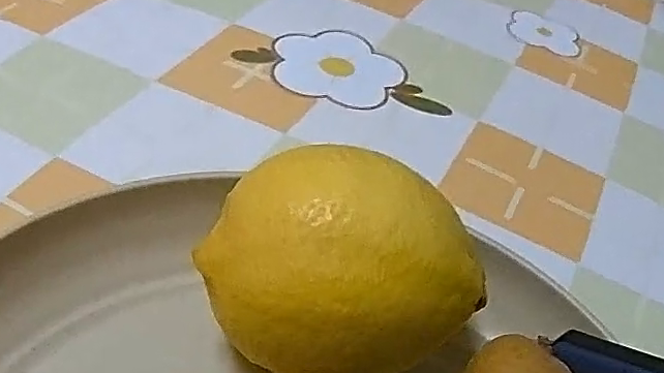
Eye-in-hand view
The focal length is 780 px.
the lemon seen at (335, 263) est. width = 6 cm.
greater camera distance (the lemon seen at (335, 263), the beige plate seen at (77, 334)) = The beige plate.
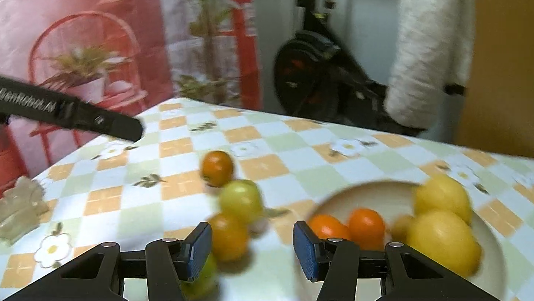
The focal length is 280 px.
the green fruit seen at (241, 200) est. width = 4 cm.
